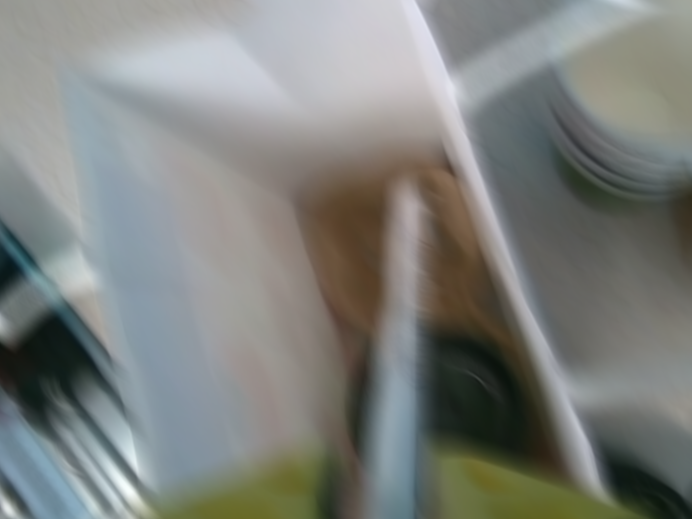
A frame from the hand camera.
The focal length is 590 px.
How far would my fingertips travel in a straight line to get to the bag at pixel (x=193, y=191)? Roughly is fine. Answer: The bag at pixel (x=193, y=191) is 184 mm away.
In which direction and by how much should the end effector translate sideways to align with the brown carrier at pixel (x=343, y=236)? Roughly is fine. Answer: Around 24 mm left.
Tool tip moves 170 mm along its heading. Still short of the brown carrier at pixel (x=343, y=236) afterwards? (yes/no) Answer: yes
